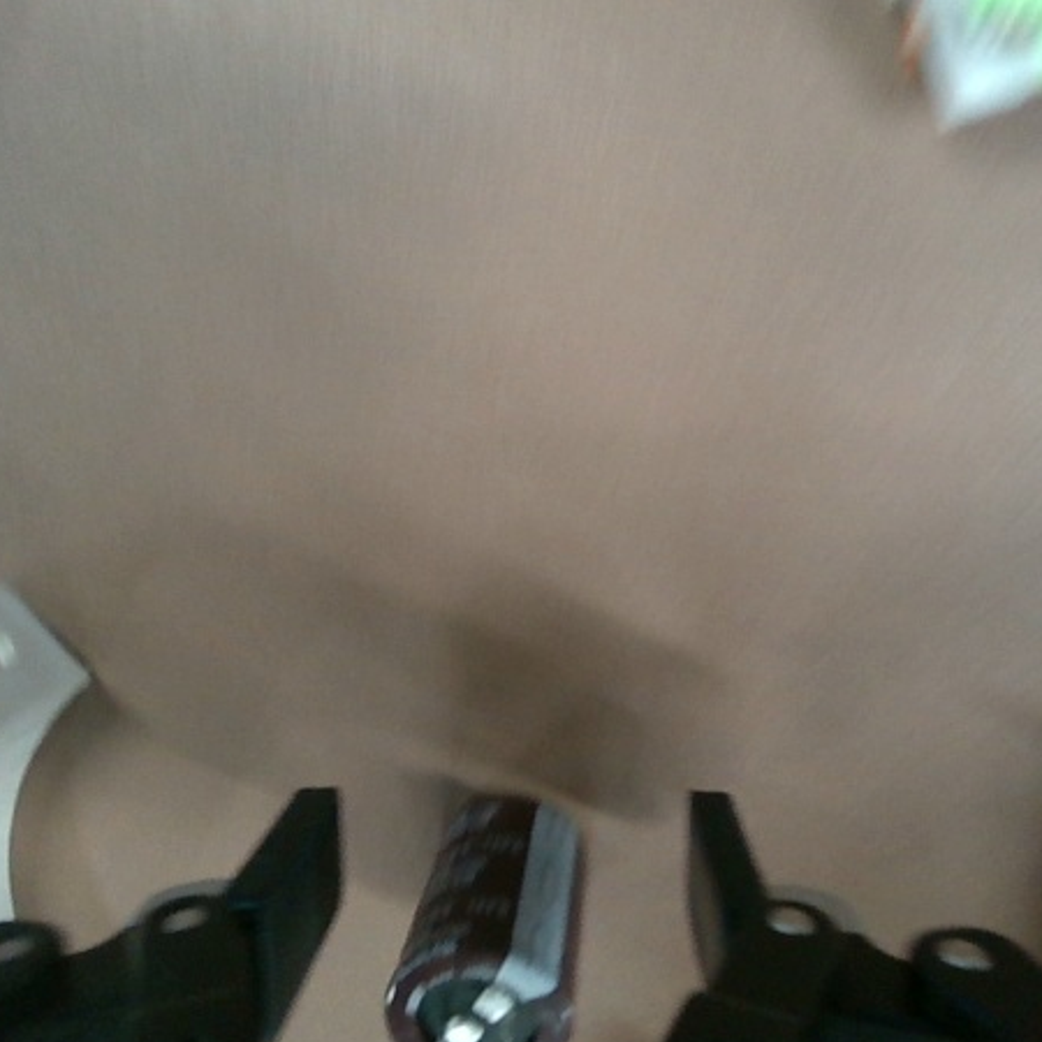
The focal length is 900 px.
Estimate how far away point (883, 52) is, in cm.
13.4
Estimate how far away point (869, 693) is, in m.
0.16
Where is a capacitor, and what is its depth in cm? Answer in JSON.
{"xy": [494, 945], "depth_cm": 14.1}
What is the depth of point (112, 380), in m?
0.16
